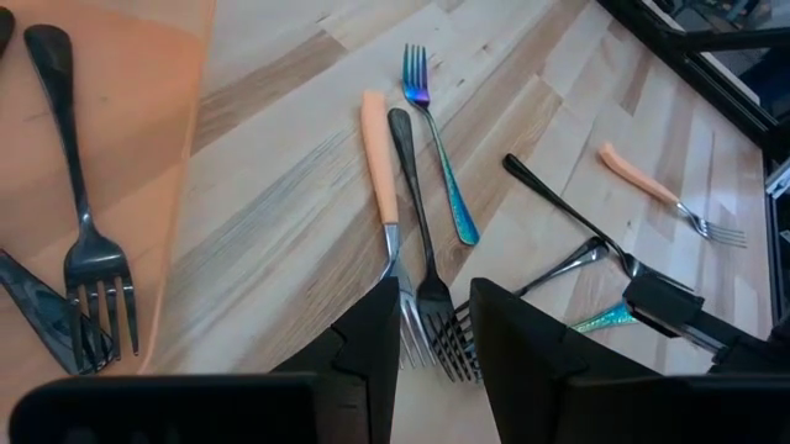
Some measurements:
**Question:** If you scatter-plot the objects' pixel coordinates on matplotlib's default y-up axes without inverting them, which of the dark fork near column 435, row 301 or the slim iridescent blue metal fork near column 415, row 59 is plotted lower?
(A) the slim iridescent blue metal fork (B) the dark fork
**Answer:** (A) the slim iridescent blue metal fork

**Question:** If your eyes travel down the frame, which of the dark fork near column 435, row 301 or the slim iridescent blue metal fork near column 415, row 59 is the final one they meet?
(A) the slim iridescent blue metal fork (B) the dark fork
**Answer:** (B) the dark fork

